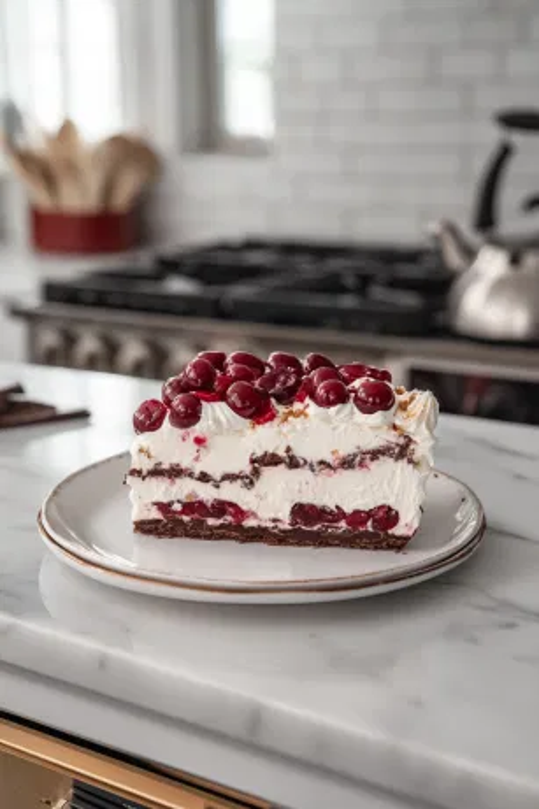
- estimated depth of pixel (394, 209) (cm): 218.9
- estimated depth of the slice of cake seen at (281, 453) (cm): 99.6
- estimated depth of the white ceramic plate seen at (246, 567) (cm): 96.3
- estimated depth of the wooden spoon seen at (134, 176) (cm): 231.4
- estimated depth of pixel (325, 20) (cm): 216.0
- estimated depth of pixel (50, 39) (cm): 248.4
